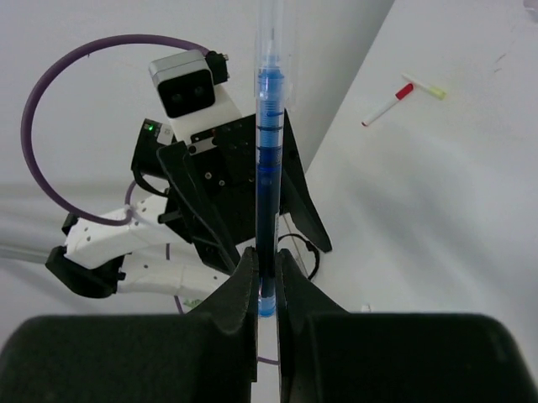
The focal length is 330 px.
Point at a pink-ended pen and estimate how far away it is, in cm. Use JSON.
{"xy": [409, 87], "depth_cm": 55.4}
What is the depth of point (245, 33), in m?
0.729
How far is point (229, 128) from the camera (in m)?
0.268
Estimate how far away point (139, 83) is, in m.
0.736
